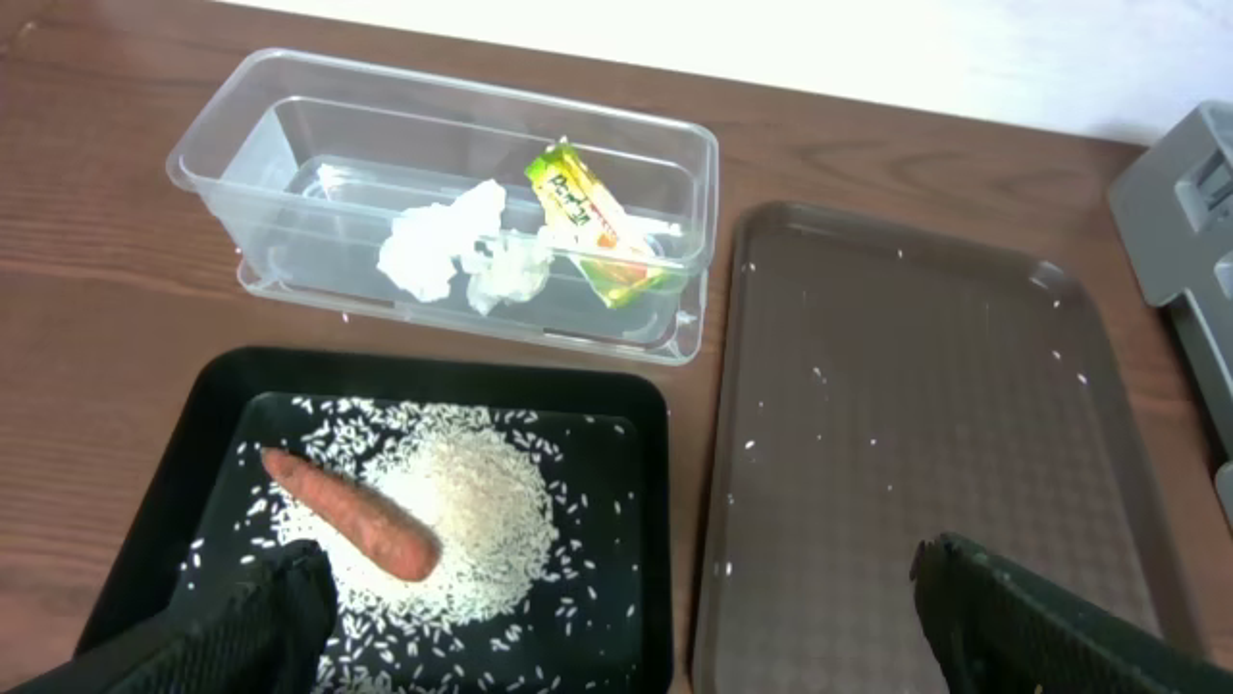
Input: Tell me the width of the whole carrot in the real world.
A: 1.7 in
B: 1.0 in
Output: B
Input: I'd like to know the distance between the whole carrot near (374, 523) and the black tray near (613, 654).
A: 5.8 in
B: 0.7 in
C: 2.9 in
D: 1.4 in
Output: A
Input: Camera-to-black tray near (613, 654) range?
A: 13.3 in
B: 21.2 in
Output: A
